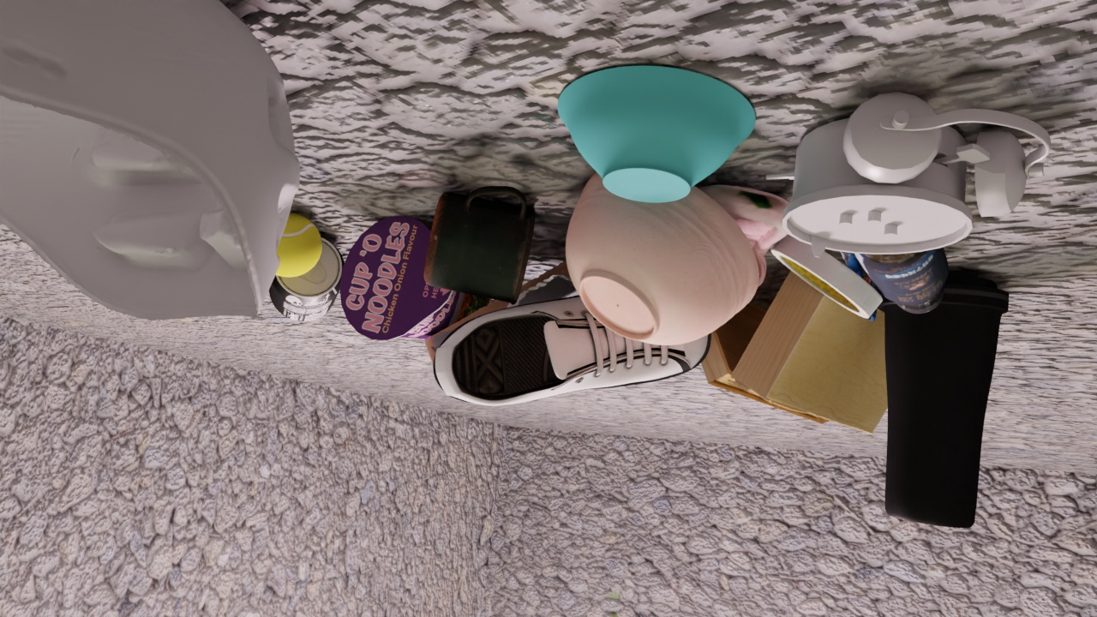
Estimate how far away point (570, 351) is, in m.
0.618
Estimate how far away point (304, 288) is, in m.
0.866
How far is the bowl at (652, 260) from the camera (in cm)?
58.4
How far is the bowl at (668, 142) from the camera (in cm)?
48.3
